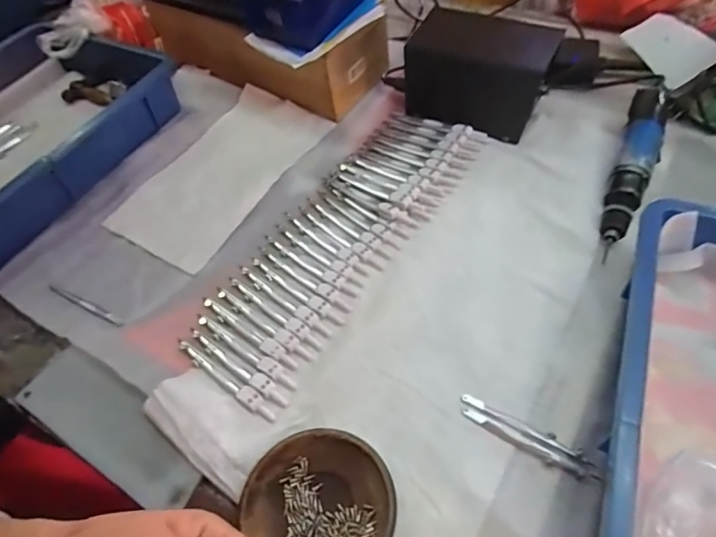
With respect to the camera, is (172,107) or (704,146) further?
(172,107)

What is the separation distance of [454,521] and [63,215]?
21.58 inches

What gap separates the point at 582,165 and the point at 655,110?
10.5cm

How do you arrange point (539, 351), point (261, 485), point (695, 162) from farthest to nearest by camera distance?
point (695, 162)
point (539, 351)
point (261, 485)

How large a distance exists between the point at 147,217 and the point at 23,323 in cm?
16.8

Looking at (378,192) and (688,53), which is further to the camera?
(688,53)

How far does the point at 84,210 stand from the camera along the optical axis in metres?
0.58

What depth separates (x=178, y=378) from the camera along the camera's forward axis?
1.404ft

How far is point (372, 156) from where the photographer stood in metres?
0.59

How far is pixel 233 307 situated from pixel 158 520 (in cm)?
24.1

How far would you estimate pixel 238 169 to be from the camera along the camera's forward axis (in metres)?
0.58

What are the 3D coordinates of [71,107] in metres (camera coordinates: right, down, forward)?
(-0.429, -0.241, 0.713)

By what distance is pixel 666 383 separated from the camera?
0.40 metres

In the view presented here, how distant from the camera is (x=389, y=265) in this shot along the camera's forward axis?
0.49 metres

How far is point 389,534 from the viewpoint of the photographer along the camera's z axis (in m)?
0.34

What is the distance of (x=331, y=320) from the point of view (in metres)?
0.46

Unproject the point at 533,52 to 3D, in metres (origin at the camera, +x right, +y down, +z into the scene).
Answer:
(0.191, -0.236, 0.521)

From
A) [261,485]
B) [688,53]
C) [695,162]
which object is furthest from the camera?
[688,53]

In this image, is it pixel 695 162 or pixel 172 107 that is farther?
pixel 172 107

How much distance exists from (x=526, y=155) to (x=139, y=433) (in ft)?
1.64

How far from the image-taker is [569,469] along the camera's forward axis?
36.6cm

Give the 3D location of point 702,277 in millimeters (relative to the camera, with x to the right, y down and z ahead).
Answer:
(323, 8, 447)

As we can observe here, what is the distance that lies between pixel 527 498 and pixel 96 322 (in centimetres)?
42.9
